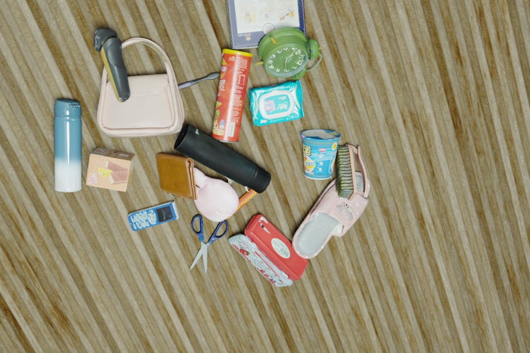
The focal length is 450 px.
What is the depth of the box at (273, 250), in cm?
120.1
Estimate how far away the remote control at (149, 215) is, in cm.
115.8
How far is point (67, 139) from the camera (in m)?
1.046
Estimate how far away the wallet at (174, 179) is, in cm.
109.5
